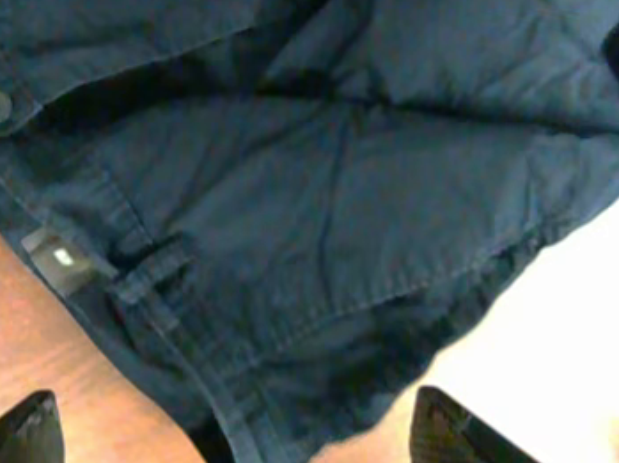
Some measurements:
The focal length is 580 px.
Report the depth value at the fabric located at column 313, row 98.
(1) 11 inches (2) 7 inches
-> (1) 11 inches
